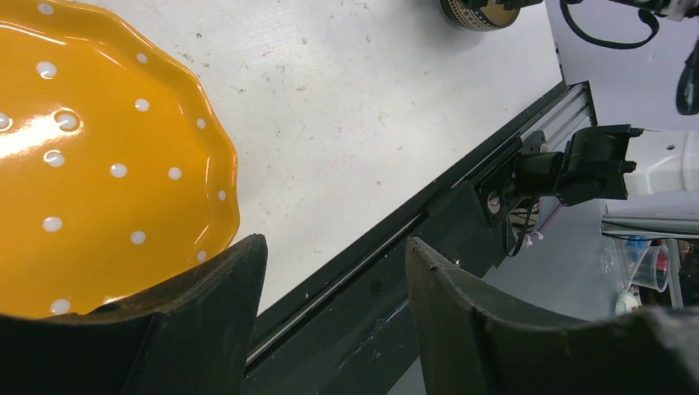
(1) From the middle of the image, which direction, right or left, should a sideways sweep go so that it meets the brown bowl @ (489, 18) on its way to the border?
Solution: Right.
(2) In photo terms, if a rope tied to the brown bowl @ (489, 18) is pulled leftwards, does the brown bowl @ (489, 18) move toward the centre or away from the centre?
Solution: Toward the centre.
